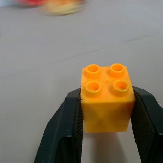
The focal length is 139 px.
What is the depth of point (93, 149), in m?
0.098
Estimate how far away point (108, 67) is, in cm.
9.8
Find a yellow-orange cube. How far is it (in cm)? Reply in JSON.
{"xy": [107, 97], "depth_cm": 7.8}
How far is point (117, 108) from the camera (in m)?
0.081
